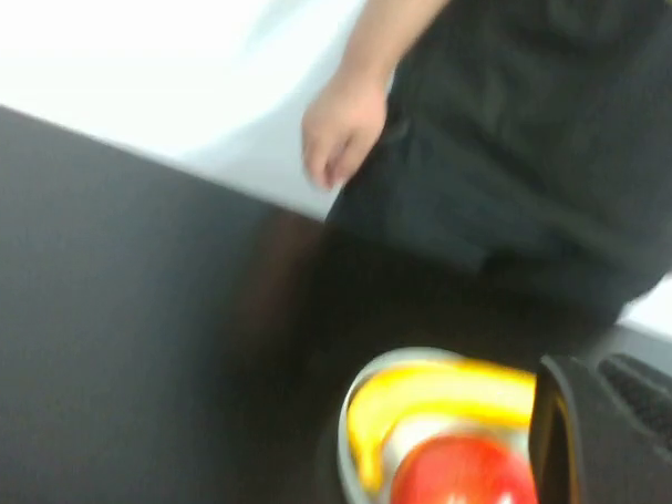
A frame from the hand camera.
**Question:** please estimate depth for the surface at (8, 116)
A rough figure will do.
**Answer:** 22 inches

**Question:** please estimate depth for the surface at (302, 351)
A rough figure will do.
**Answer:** 19 inches

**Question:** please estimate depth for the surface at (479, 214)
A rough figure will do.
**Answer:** 27 inches

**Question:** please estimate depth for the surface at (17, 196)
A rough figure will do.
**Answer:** 19 inches

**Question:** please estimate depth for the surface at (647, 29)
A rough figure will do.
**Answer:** 21 inches

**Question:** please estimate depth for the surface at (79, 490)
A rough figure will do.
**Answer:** 13 inches

